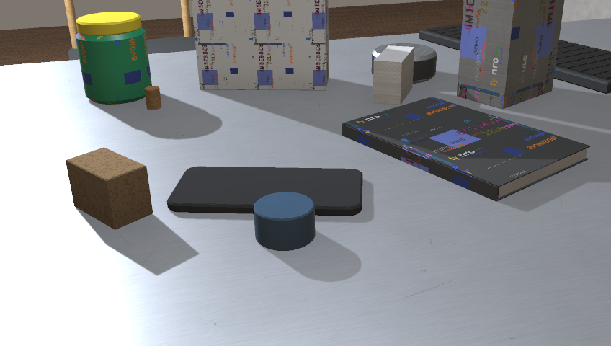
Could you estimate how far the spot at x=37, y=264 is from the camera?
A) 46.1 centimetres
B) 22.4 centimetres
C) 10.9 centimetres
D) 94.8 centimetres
A
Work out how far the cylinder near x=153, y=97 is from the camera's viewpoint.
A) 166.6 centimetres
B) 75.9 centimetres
B
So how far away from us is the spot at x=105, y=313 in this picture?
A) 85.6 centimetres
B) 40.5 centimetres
B
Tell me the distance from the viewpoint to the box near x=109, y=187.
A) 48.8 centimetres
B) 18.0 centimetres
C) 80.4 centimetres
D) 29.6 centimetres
A
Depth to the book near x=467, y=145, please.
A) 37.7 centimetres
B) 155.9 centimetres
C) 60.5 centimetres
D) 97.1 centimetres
C
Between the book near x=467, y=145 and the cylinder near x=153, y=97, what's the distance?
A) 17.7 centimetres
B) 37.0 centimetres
B
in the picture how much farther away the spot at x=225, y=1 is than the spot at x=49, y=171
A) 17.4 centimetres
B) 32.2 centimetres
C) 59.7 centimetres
A
